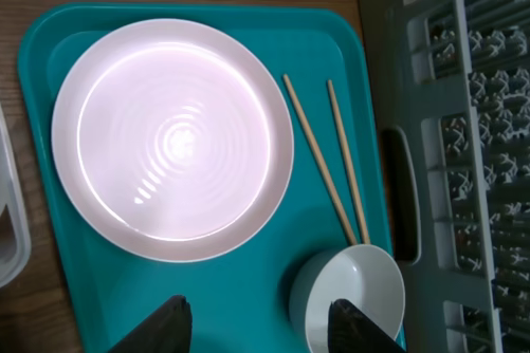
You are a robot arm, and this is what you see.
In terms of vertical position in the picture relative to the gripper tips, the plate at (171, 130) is further up.
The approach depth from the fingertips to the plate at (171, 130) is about 19.9 centimeters.
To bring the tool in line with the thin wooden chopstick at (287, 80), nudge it right.
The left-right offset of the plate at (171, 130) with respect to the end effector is 7.1 centimeters left.
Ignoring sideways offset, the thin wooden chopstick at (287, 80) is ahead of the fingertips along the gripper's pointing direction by 27.0 centimeters.
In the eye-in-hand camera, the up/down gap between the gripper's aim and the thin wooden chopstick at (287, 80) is 2.3 centimeters up.
